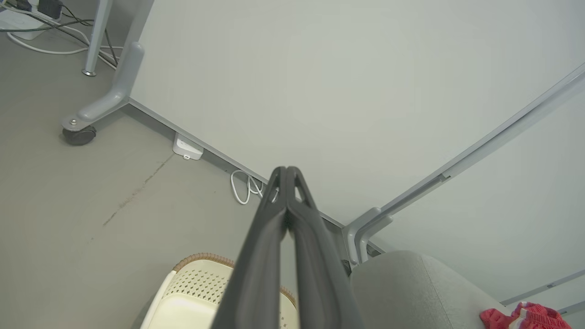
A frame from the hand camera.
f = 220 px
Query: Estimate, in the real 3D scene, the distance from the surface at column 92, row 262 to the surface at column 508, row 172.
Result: ~122.2 centimeters.
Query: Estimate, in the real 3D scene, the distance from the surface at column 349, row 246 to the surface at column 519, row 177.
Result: ~66.6 centimeters.
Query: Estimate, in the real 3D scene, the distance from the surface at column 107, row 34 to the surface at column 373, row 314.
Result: ~136.3 centimeters.
